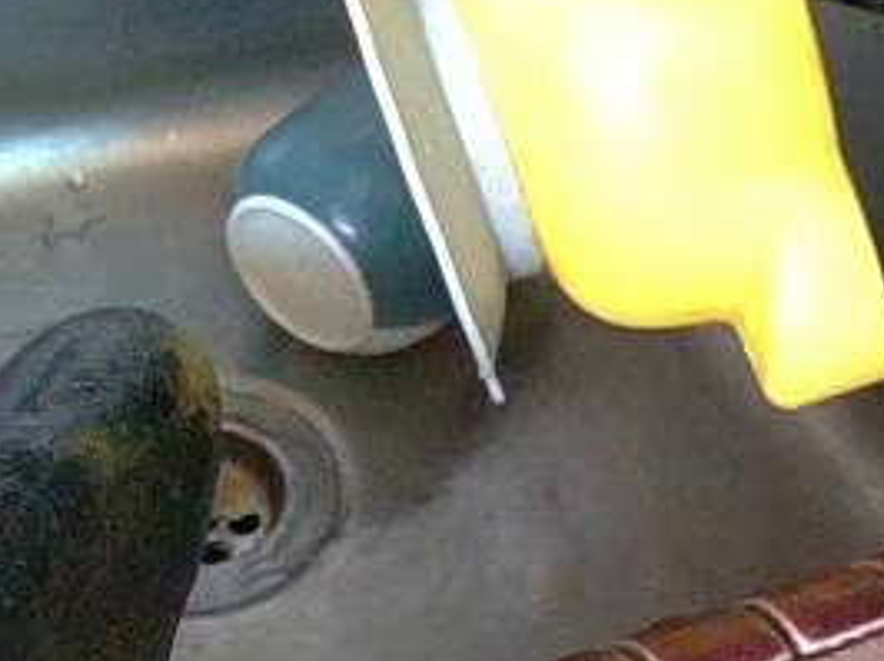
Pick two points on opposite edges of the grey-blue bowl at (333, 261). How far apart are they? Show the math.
Real span ≈ 7.3 cm
Edges: (280, 124), (369, 353)
Span in pixels = √((369 - 280)² + (353 - 124)²) = 246 px
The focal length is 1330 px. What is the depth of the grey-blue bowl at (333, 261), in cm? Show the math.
Distance = focal length · real span / span in pixels = 1330 · 7.3 / 246 = 39.5 cm
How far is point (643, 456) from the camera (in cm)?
41.5
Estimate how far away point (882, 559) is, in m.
0.201
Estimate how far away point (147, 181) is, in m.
0.460
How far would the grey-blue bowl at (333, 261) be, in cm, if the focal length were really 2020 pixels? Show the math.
Distance = focal length · real span / span in pixels = 2020 · 7.3 / 246 = 59.9 cm
